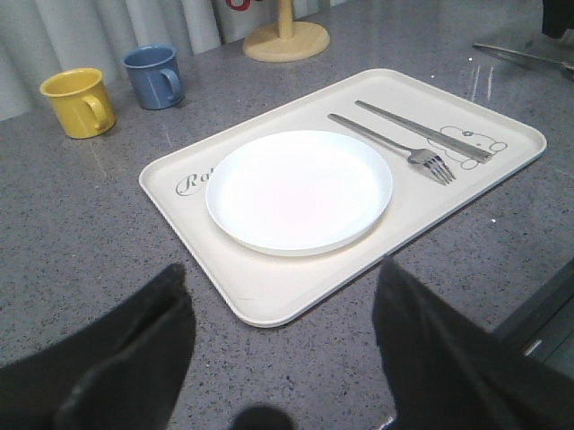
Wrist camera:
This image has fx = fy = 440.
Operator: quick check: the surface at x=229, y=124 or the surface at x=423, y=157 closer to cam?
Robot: I'd say the surface at x=423, y=157.
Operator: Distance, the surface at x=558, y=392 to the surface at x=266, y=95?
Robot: Best guess: 597 millimetres.
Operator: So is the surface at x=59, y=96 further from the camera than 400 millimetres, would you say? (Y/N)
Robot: Y.
